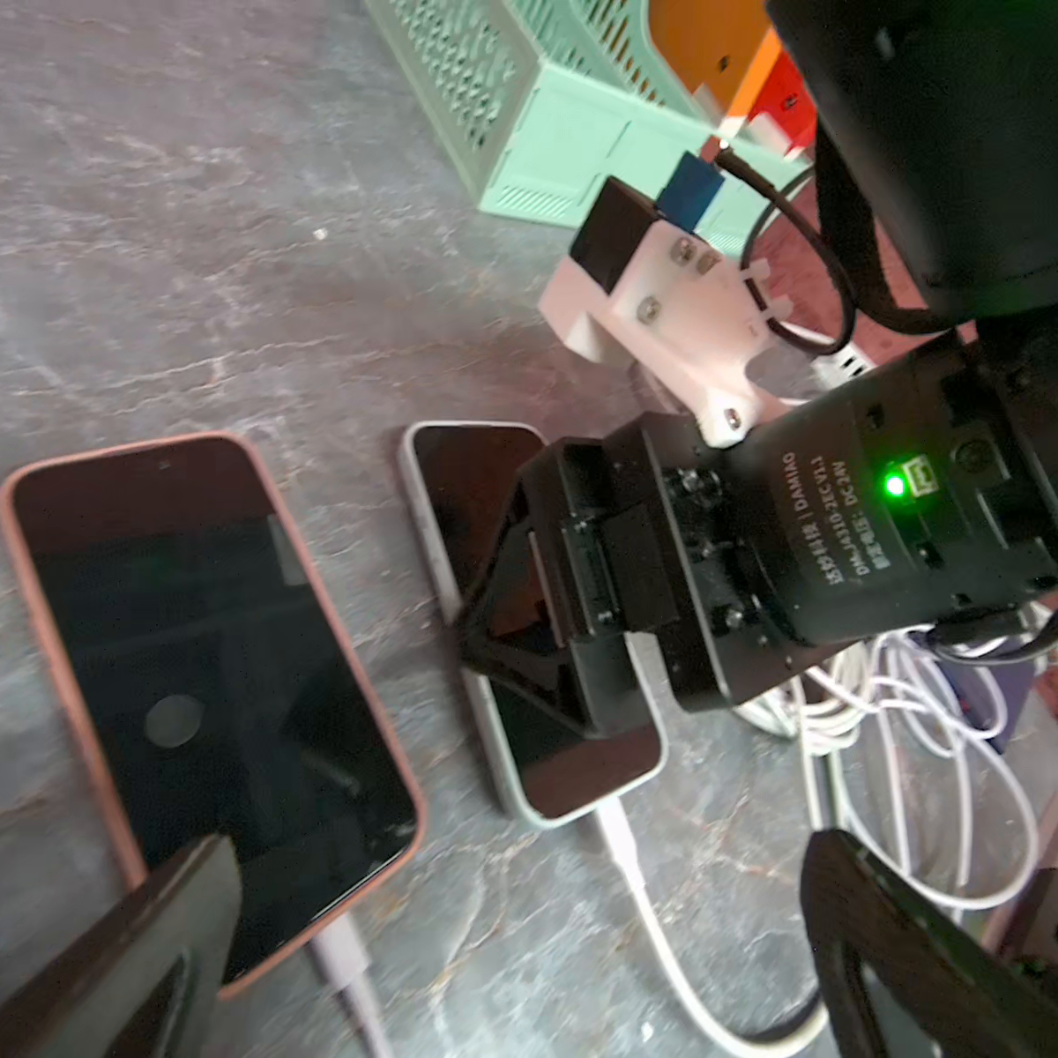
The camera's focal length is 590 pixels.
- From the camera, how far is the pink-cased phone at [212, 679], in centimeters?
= 17.8
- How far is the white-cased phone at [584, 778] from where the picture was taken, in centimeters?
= 22.4
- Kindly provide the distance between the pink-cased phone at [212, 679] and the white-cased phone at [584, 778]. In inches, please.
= 5.3
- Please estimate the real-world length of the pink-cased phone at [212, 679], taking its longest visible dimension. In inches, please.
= 6.0
